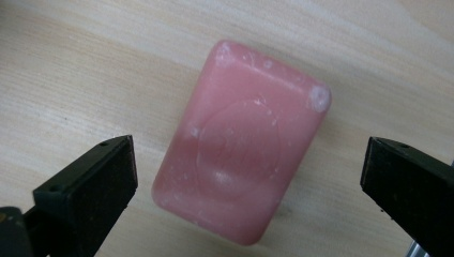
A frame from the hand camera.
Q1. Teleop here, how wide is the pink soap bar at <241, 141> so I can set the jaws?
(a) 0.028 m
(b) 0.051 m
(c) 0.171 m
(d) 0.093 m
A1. b

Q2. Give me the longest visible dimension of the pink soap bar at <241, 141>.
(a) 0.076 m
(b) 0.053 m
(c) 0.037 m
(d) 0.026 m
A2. a

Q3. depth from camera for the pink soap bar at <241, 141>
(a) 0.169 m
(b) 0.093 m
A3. b

